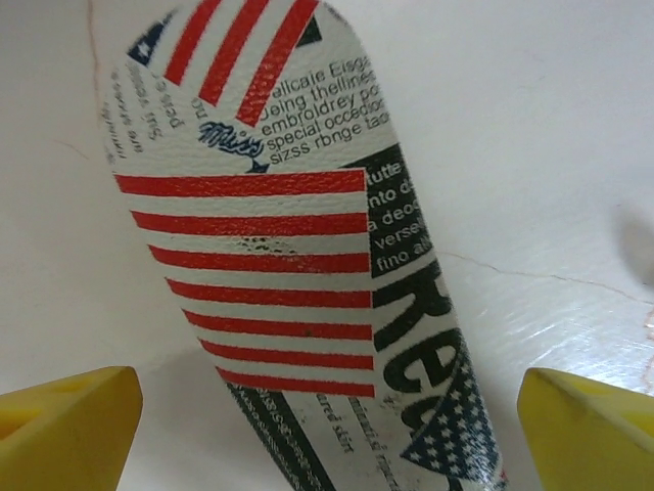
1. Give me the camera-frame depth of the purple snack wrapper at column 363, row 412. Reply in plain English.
I don't see a purple snack wrapper.
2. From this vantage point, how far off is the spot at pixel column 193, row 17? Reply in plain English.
From where the picture was taken, the spot at pixel column 193, row 17 is about 0.069 metres away.
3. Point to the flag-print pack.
column 286, row 246
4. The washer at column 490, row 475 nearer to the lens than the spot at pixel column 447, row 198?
I can't find the washer in this picture.
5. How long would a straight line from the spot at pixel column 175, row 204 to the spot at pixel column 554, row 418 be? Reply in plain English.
The segment joining the spot at pixel column 175, row 204 and the spot at pixel column 554, row 418 has a length of 0.088 metres.
